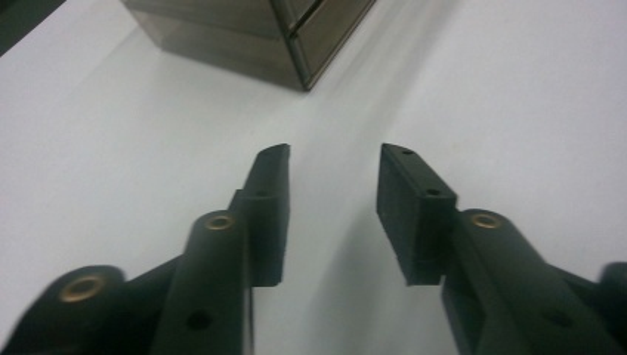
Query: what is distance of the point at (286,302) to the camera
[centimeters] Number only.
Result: 12
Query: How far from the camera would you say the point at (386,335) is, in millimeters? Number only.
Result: 110
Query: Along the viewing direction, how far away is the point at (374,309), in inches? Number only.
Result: 5
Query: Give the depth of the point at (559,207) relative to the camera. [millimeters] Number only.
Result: 116
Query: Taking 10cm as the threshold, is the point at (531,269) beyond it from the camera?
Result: no
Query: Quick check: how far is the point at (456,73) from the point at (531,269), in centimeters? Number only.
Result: 12
